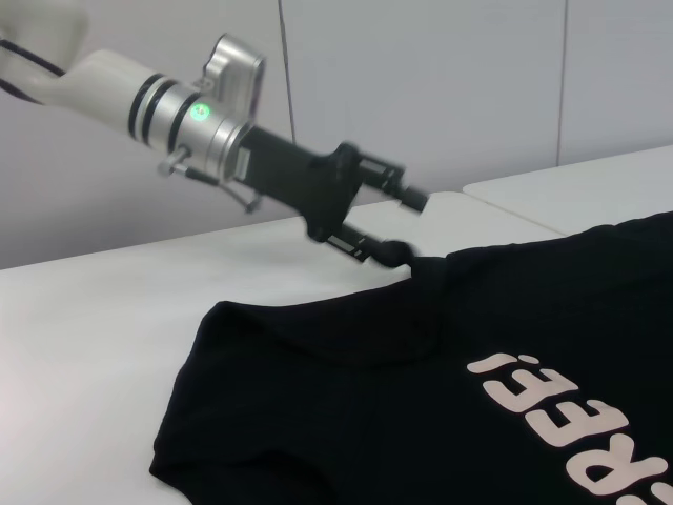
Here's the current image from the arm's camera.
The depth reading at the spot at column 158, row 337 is 52.7 centimeters.
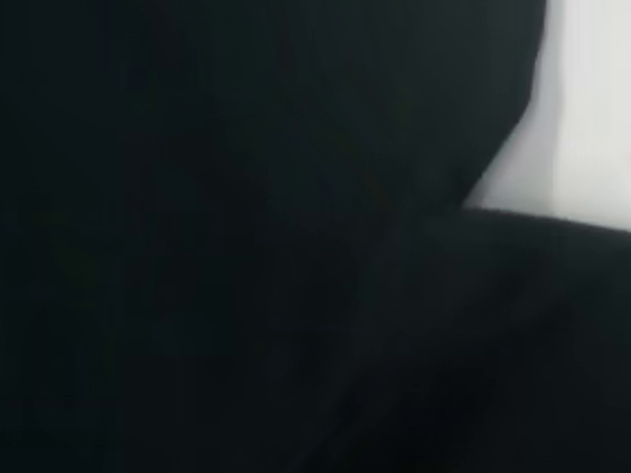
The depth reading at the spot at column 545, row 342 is 22.3 centimeters.
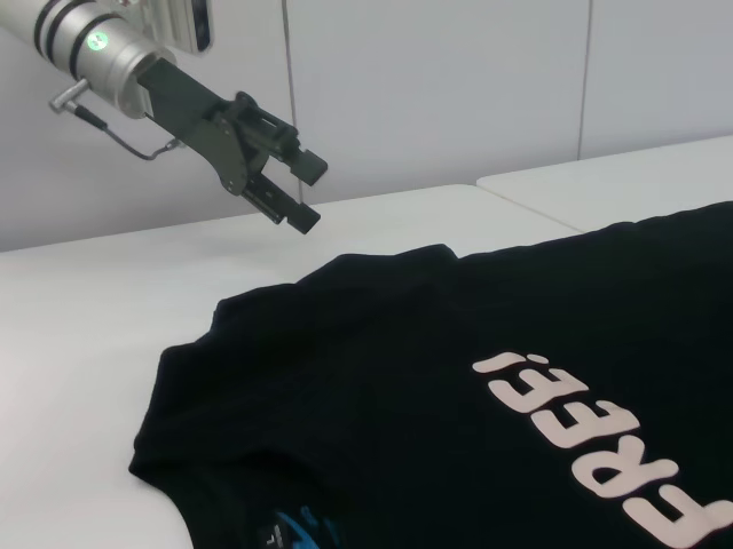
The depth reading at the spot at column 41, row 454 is 39.1 centimeters.
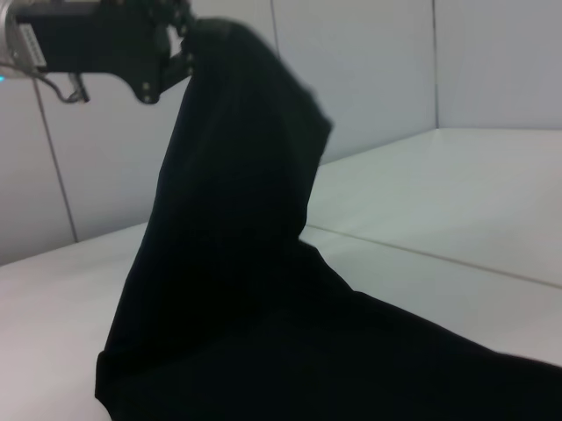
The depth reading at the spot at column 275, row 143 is 41.6 centimeters.
